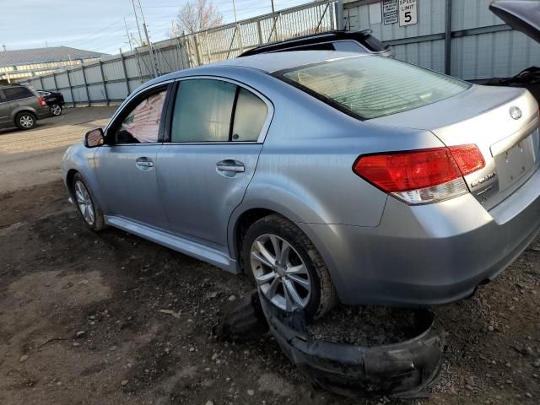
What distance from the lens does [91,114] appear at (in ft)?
75.3

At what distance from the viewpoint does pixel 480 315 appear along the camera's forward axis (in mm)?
2668

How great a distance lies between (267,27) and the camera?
554 inches

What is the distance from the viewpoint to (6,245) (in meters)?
4.95

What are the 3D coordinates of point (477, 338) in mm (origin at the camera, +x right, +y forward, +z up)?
(1145, 2484, -750)

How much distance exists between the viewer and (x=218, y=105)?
9.75 ft

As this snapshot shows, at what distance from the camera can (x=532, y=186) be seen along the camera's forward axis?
7.89 feet

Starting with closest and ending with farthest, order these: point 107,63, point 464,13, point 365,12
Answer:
point 464,13 < point 365,12 < point 107,63

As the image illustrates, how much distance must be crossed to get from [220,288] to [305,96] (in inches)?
64.8

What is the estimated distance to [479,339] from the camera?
2.47 meters

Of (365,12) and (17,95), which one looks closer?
(365,12)

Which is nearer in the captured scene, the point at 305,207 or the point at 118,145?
the point at 305,207

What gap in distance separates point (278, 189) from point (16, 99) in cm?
1928

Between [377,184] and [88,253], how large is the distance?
11.0 feet

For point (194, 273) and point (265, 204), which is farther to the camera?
point (194, 273)

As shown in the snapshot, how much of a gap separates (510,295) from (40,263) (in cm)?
399

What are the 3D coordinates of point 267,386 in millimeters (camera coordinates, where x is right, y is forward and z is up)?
(-15, 2330, -947)

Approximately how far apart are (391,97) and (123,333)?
7.39ft

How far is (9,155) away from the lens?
12.2m

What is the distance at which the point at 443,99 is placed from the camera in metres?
2.57

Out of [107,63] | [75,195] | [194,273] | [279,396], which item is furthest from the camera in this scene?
[107,63]

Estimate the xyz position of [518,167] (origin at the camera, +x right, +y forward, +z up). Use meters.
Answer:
(1.29, 2.35, 0.18)

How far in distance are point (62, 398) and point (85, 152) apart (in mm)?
2597
